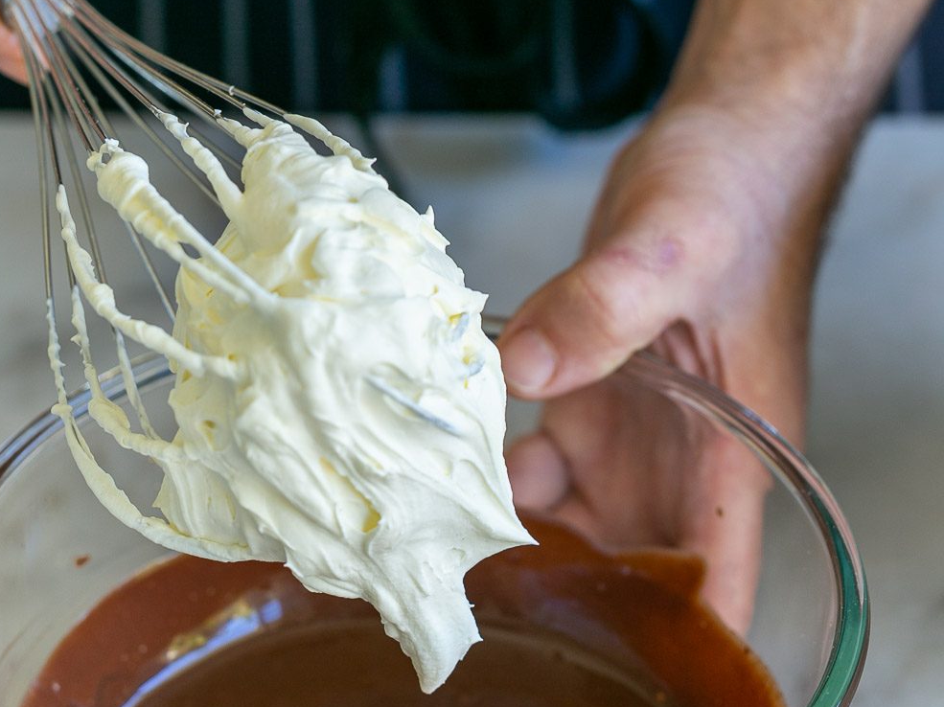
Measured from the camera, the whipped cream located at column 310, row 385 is 53.3 centimetres away.
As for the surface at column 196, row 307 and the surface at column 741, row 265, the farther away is the surface at column 741, row 265.
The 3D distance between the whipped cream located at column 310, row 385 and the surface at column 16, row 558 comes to 13.6 centimetres.
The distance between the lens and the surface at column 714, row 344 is 73.1 centimetres.
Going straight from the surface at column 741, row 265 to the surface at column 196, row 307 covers 23.0 centimetres.
